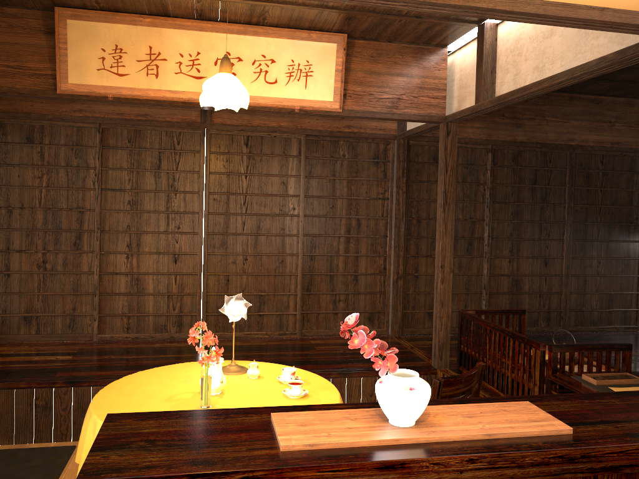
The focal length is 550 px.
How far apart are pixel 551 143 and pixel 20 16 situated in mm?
5048

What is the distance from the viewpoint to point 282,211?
540 cm

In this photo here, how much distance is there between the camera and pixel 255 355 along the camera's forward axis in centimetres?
476

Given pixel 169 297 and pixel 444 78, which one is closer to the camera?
pixel 444 78

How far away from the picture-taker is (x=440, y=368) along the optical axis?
14.8ft

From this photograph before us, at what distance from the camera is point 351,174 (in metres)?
5.57

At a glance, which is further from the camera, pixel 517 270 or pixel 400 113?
pixel 517 270

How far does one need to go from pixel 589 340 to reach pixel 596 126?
2.29 meters

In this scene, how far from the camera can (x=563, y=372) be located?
331 cm

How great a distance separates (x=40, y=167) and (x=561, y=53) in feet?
14.2

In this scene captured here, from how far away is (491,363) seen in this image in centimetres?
389

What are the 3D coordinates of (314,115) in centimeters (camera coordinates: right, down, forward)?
(-4, -84, 429)

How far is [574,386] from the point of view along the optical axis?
3.04 metres

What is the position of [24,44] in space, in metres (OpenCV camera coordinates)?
(-2.04, -1.24, 3.82)

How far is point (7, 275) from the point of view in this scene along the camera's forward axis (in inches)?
196

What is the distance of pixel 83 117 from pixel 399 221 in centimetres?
314

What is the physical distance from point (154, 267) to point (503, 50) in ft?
11.5

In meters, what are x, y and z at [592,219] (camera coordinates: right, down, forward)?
(3.00, -0.05, 6.08)

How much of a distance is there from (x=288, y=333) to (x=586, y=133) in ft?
12.7

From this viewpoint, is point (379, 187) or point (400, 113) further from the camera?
point (379, 187)

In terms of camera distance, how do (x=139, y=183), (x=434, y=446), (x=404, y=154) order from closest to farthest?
(x=434, y=446) → (x=139, y=183) → (x=404, y=154)

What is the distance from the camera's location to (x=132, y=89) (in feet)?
12.9

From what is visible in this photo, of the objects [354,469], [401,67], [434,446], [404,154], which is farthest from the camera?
[404,154]
